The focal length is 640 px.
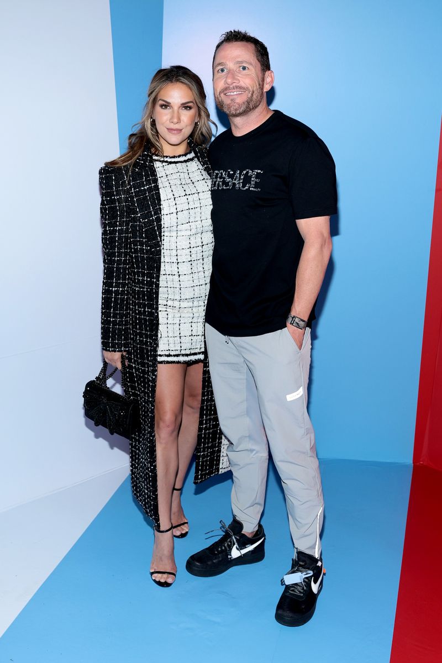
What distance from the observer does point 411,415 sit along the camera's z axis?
3.15 m

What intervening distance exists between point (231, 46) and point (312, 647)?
1994mm

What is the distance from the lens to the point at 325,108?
2873 millimetres

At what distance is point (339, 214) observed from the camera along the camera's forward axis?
2977 millimetres

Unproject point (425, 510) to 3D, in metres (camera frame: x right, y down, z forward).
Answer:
(0.90, 0.79, 2.82)

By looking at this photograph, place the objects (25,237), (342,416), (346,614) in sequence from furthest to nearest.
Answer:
1. (342,416)
2. (25,237)
3. (346,614)

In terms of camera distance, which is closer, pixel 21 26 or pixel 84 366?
pixel 21 26

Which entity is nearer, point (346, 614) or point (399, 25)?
point (346, 614)

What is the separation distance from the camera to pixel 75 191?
2848 millimetres

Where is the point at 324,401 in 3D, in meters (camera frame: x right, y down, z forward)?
(0.52, 0.35, 3.24)

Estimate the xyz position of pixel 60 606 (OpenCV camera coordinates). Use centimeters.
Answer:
(-57, 97, 228)

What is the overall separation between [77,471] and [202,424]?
2.90ft

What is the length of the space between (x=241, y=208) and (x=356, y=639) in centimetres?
146

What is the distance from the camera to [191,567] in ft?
8.05

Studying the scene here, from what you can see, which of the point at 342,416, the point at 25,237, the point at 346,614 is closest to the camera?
the point at 346,614

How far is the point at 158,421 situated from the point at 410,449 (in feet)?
4.77

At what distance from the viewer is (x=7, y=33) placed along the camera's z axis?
2.53 metres

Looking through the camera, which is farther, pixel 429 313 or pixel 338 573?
pixel 429 313

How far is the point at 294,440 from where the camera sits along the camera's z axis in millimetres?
2217

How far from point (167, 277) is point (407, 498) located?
1.54 metres

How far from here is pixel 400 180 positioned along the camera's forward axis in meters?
2.89

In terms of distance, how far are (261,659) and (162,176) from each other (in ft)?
5.39

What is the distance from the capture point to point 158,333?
2332 mm
